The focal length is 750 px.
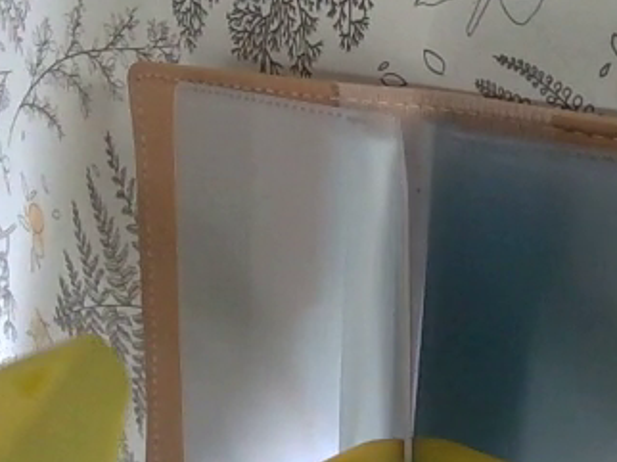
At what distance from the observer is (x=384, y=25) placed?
5.21 inches

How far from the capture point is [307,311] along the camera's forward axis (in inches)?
6.31

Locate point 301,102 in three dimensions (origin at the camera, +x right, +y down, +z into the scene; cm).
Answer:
(-0.1, -2.6, 15.0)

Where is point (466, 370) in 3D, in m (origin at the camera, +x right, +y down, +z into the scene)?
(0.027, 0.024, 0.127)

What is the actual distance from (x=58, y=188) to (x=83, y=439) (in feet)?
0.500

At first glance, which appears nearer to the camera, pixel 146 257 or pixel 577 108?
pixel 577 108

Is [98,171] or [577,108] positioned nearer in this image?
[577,108]

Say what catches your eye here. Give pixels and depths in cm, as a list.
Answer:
- card holder (585,367): 10.9 cm

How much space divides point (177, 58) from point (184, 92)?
0.013 m

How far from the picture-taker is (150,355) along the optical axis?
0.714ft

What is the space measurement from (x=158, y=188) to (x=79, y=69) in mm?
59

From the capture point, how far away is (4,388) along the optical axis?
0.120 meters

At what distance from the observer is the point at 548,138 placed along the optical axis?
107 millimetres

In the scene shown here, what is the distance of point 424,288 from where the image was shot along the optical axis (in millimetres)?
133

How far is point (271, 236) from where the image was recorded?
0.546 ft

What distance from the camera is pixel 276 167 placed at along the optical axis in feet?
0.528

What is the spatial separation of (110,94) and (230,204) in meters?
0.067
